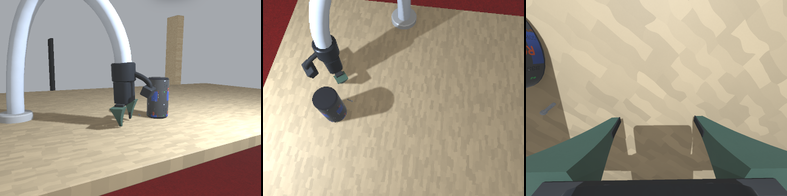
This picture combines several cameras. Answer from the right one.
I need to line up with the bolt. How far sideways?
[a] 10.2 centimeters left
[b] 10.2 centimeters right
[a]
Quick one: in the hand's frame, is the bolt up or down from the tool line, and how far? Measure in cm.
0.7 centimeters up.
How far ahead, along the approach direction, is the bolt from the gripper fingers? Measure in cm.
0.5 centimeters.
